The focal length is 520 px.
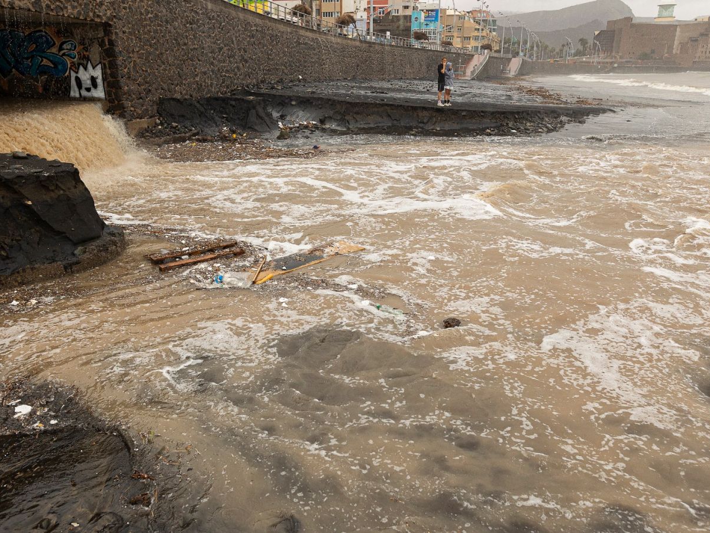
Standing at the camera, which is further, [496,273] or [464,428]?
[496,273]

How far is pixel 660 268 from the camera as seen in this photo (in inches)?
252

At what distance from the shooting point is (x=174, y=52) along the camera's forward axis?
53.9 ft

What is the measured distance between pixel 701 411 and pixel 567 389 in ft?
2.96

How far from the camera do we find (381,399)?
12.5 ft

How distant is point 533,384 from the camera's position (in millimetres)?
4020

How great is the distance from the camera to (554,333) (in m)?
4.81

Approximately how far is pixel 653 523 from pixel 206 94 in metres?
18.8

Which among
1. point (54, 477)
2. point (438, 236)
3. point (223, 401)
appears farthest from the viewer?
point (438, 236)

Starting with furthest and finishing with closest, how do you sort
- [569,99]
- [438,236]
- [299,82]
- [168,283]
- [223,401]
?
[569,99]
[299,82]
[438,236]
[168,283]
[223,401]

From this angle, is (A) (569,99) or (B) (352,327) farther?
(A) (569,99)

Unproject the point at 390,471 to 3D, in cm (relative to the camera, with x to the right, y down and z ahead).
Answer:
(22, 124, 313)

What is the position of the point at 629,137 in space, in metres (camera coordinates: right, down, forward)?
(9.33, -4.39, 17.67)

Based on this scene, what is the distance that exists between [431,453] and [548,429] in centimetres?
87

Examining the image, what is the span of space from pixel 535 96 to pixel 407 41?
82.4 feet

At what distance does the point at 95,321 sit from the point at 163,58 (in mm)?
13421

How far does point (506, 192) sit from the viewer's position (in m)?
9.82

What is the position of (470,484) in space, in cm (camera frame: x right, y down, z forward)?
(68, 127, 304)

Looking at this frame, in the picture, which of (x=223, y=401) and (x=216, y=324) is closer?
(x=223, y=401)

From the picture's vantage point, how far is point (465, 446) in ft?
11.0

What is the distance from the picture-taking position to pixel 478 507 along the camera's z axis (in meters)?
2.88

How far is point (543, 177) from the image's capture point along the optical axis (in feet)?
37.6

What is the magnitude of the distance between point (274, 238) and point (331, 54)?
28.6 metres
